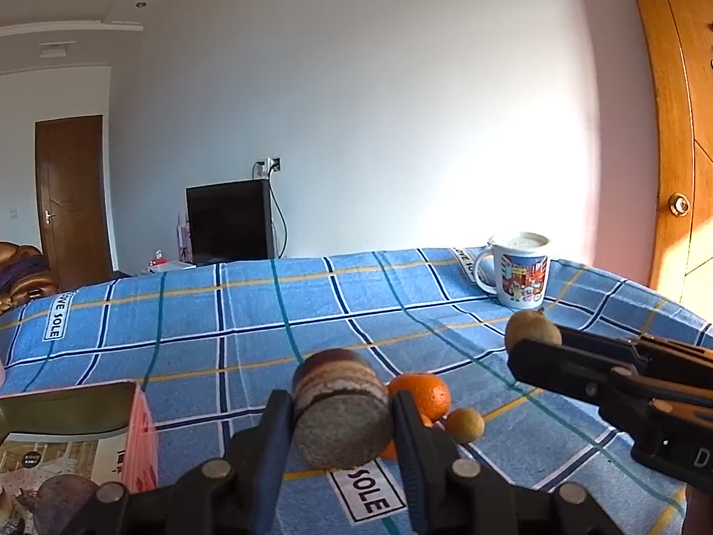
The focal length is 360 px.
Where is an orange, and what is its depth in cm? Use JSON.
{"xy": [432, 394], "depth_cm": 23.7}
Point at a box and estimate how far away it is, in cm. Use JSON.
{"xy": [110, 407], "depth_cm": 22.3}
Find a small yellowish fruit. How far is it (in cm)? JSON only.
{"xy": [464, 422], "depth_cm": 22.6}
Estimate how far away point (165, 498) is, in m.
0.068
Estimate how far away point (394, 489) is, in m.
0.195
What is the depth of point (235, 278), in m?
0.469
